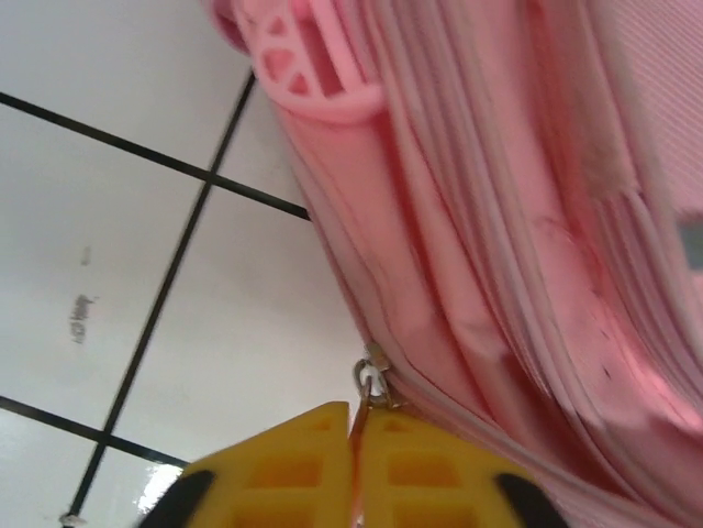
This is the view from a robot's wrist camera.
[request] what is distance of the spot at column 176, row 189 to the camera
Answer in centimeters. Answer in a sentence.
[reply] From the viewpoint of this photo, the spot at column 176, row 189 is 15.9 centimeters away.
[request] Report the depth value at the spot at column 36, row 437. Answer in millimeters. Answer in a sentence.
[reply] The distance from the camera to the spot at column 36, row 437 is 150 millimeters.
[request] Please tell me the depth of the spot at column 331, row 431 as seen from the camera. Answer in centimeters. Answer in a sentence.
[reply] From the viewpoint of this photo, the spot at column 331, row 431 is 7.8 centimeters away.
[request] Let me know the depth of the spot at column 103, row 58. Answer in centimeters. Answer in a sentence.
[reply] In this image, the depth of the spot at column 103, row 58 is roughly 16.0 centimeters.
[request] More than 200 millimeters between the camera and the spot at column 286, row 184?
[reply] No.
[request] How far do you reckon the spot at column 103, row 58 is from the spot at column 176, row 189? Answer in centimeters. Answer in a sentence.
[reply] distance from the spot at column 103, row 58 to the spot at column 176, row 189 is roughly 5.6 centimeters
